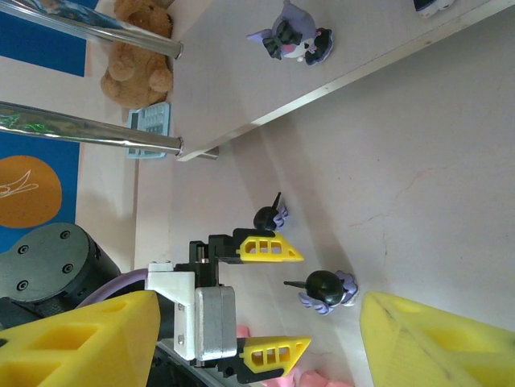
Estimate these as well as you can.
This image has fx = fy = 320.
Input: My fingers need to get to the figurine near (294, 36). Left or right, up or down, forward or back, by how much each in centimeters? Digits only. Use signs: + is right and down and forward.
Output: (2.5, -7.1, 19.8)
